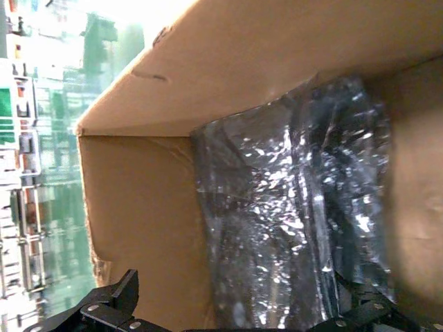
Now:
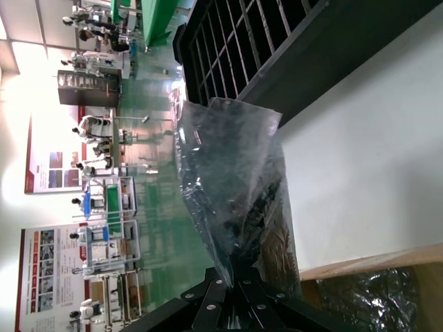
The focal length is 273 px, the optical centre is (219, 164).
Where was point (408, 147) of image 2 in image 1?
out of view
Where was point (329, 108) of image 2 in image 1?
out of view
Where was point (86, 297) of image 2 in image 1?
out of view
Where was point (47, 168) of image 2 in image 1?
out of view
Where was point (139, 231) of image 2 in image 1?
[40, 144]
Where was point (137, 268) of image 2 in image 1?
[36, 184]
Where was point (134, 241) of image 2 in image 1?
[34, 155]
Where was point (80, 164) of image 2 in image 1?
out of view
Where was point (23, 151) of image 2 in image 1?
out of view
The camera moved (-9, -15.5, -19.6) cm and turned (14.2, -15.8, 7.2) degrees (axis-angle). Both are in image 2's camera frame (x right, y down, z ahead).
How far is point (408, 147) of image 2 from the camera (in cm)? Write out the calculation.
Match in image 1: out of view, so can't triangulate
Estimated depth ~ 35.7 cm
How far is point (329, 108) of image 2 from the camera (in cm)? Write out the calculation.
Match in image 1: out of view, so can't triangulate
Estimated depth ~ 47.1 cm
